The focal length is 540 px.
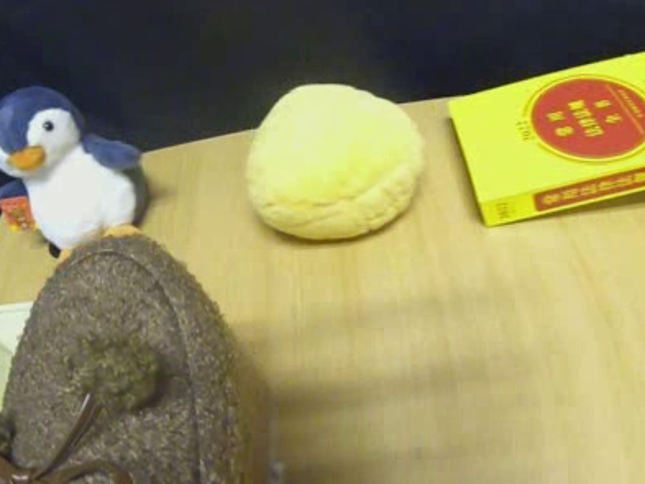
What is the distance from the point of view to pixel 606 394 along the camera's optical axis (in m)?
0.370

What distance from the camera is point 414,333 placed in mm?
440

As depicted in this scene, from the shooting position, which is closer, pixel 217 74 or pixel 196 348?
pixel 196 348

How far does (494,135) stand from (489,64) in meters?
0.208

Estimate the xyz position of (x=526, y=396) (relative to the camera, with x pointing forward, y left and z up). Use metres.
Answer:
(0.385, -0.164, -0.132)

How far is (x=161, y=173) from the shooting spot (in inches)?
25.57

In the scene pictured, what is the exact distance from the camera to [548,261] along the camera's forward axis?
0.464 metres

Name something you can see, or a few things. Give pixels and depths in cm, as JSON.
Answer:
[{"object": "round yellow cushion", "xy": [335, 159], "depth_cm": 44.9}, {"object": "penguin plush", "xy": [59, 164], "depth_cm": 47.9}, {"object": "wooden table", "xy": [498, 396], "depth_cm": 38.9}, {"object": "brown fuzzy shoe", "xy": [118, 412], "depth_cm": 12.0}]

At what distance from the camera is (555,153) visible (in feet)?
1.558

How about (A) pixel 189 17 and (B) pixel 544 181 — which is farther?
(A) pixel 189 17

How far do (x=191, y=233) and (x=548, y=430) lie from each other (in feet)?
1.353

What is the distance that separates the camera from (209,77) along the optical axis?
0.701m

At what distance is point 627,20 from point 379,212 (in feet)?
1.630

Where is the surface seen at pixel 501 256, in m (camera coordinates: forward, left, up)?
(0.477, -0.165, -0.013)

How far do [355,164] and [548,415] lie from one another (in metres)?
0.278

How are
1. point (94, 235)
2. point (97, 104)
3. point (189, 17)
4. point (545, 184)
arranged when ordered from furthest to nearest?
1. point (97, 104)
2. point (189, 17)
3. point (94, 235)
4. point (545, 184)

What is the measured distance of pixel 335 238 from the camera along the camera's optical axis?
0.502 meters

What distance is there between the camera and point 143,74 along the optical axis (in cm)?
69.5
